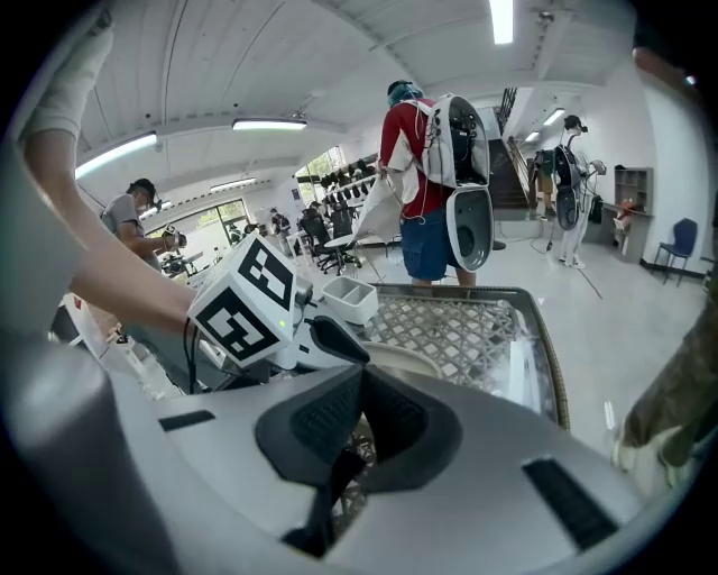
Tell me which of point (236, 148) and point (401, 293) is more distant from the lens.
Farther: point (236, 148)
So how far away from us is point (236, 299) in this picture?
That's 3.6 inches.
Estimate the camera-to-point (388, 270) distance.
About 93.5 inches.
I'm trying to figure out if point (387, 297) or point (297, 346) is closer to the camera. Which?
It's point (297, 346).
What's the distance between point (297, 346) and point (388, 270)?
They're about 89.7 inches apart.
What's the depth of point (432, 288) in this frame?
Depth: 18.6 inches.
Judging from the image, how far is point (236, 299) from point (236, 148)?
Roughly 168.0 inches.
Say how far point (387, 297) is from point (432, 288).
Straight line: 5.3 inches.
